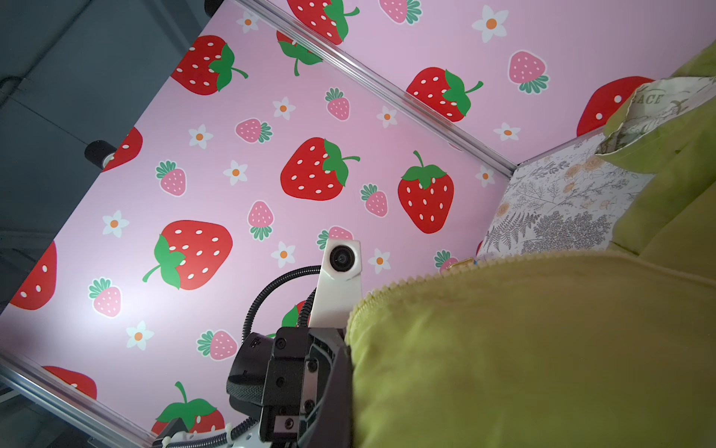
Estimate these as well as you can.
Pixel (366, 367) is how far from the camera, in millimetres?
It's 81 mm away.
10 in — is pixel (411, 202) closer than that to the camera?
No.
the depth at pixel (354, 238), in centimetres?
Roughly 69.5 cm.
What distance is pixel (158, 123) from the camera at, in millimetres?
Its depth is about 675 mm.
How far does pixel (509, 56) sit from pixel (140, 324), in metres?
Around 1.004 m.
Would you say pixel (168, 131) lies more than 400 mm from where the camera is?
Yes.
